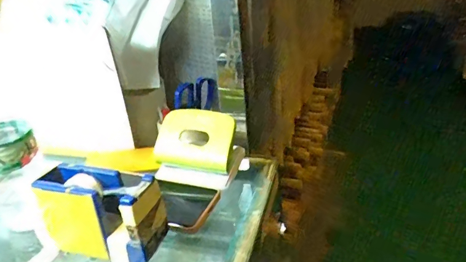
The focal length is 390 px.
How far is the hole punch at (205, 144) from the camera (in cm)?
49.8
